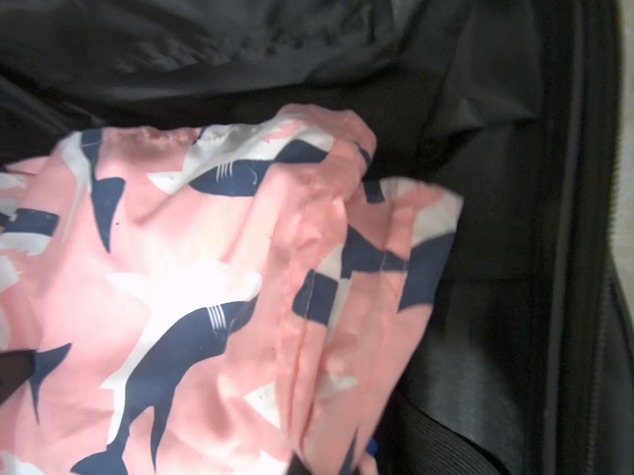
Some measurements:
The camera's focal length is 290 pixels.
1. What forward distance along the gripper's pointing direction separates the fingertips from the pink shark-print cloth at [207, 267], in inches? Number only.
1.9
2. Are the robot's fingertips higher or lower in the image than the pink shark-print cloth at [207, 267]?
lower
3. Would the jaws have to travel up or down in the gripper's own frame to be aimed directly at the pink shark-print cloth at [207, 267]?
up
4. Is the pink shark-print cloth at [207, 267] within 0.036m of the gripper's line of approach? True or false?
false
